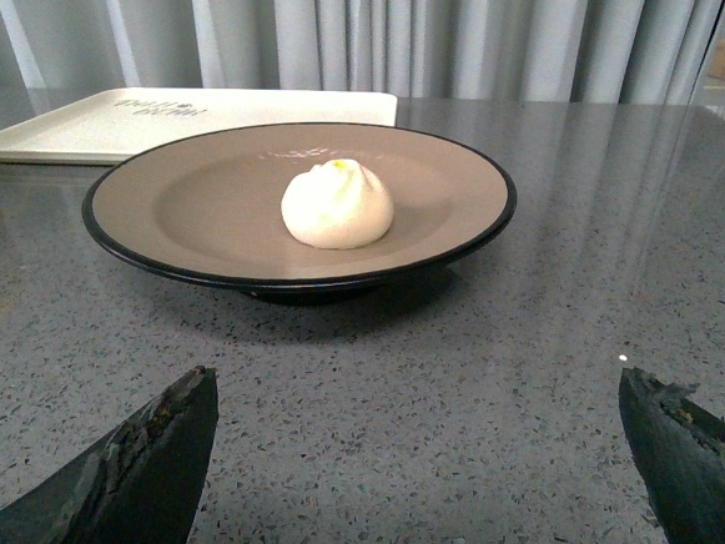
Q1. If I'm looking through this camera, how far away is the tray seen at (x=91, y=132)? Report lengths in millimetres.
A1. About 512 millimetres

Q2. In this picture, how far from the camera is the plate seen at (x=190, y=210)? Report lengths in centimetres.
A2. About 28.1 centimetres

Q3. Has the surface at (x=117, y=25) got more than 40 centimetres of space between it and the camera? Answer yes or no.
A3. Yes

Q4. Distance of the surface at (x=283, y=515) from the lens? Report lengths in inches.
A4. About 6.0 inches

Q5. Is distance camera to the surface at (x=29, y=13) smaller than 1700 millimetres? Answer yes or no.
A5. Yes

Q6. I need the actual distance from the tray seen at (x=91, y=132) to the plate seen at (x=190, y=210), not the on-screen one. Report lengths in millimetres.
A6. About 315 millimetres

